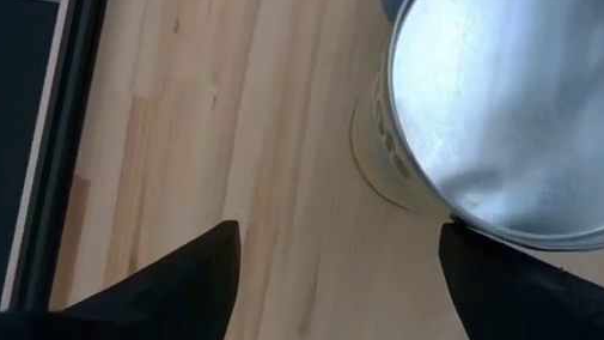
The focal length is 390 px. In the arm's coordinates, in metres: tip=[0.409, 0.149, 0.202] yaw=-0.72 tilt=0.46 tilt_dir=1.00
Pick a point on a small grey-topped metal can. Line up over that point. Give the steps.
Small grey-topped metal can: at (528, 114)
Spot straight below the gripper: (346, 225)
Gap right in the image ≈ 0.036 m
Gap up in the image ≈ 0.029 m
Image right, in the arm's axes = (cos(yaw), sin(yaw)) = (cos(-0.72), sin(-0.72)) = (0.752, -0.659)
Image up, in the arm's axes = (-sin(yaw), cos(yaw)) = (0.659, 0.752)
Move = gap right × image right + gap up × image up = 0.036 × (0.752, -0.659) + 0.029 × (0.659, 0.752) = (0.046, -0.002) m
Target = tip + move = (0.409, 0.149) + (0.046, -0.002) = (0.455, 0.147) m
Length of the move = √(0.046² + (-0.002)²) = 0.046 m
Already lined up (within 0.02 m)? 0.046 ≥ 0.02, so no
